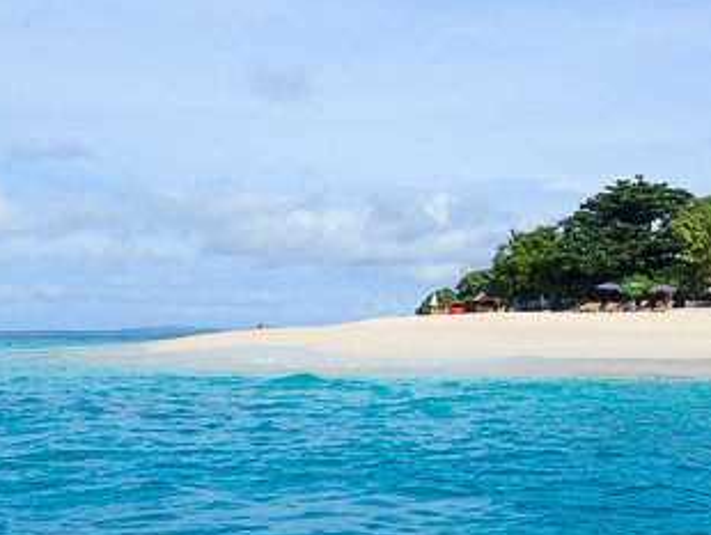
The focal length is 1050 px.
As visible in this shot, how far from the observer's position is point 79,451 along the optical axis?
1757 centimetres

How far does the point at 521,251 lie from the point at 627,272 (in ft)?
23.4

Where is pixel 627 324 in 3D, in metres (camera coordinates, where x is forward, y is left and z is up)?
(41.14, -10.88, -2.31)

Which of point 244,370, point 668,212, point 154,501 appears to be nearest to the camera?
point 154,501

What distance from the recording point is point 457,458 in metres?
15.1

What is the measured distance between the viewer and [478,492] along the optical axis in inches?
490

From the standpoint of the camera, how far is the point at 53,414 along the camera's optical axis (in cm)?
2399

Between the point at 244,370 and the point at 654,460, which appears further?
the point at 244,370

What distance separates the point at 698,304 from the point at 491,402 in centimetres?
3565

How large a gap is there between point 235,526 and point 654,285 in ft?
152

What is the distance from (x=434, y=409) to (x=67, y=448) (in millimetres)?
7180

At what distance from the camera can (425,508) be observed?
38.4 ft

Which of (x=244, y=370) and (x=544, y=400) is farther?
(x=244, y=370)

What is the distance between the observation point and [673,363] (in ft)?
93.9

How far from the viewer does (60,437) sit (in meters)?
19.7

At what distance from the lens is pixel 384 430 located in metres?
18.5

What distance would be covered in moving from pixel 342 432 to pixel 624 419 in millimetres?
5090

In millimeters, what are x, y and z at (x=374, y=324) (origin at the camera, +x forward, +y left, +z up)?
(50920, -1025, -2780)

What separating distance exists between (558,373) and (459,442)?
1207cm

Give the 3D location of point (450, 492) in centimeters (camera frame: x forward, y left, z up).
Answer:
(1253, -114, -270)

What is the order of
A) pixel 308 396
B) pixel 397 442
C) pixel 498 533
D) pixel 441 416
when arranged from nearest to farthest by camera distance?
pixel 498 533 < pixel 397 442 < pixel 441 416 < pixel 308 396

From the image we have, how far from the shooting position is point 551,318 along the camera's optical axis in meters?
46.9
